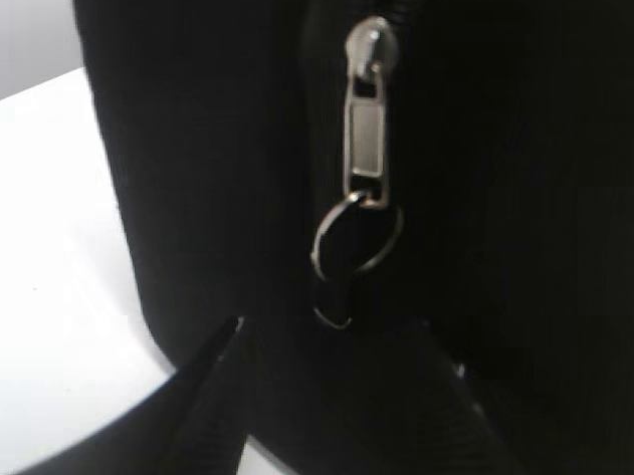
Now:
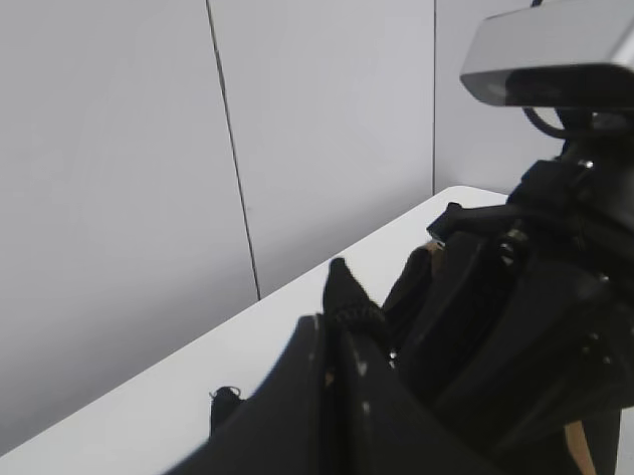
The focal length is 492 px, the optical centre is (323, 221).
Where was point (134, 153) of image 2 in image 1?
out of view
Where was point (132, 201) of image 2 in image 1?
out of view
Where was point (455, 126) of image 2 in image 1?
out of view
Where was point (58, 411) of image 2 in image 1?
out of view
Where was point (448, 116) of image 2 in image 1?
out of view
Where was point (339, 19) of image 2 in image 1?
out of view
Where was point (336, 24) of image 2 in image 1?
out of view
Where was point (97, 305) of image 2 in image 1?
out of view
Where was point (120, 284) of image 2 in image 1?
out of view
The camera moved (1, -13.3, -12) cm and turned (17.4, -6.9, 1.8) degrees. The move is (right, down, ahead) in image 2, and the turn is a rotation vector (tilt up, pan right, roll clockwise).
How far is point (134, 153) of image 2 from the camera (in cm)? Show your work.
Same point in image 1: out of view, so can't triangulate
Depth by eye ≈ 52.0 cm
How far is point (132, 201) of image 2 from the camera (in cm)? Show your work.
Same point in image 1: out of view, so can't triangulate
Depth by eye ≈ 53.2 cm
